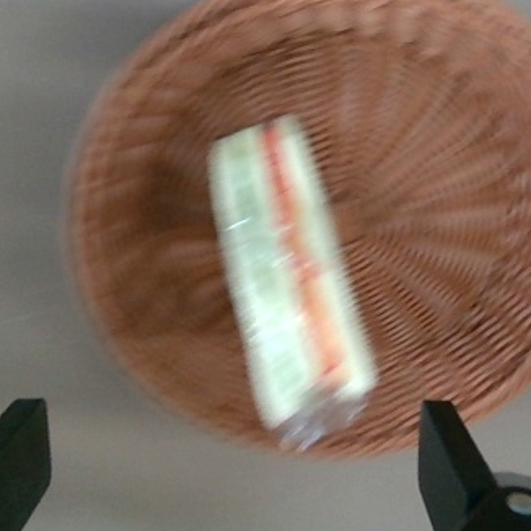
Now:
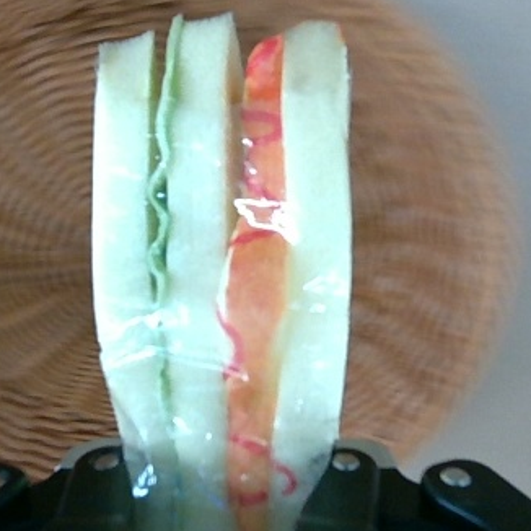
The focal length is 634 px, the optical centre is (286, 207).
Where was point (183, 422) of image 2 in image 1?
moved
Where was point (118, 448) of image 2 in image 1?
on the gripper
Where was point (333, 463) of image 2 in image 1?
on the gripper
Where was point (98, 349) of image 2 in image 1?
hidden
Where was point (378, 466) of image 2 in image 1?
on the gripper
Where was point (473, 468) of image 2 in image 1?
on the gripper
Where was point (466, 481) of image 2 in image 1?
on the gripper
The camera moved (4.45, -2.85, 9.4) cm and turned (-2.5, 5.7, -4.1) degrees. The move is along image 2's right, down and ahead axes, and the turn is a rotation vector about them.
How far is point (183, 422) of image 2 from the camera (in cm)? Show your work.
Match in image 1: it moved, so can't triangulate
Depth by eye ≈ 11.3 cm
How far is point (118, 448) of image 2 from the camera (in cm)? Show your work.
Match in image 1: it moves with the camera, so can't triangulate
Depth by eye ≈ 12.2 cm
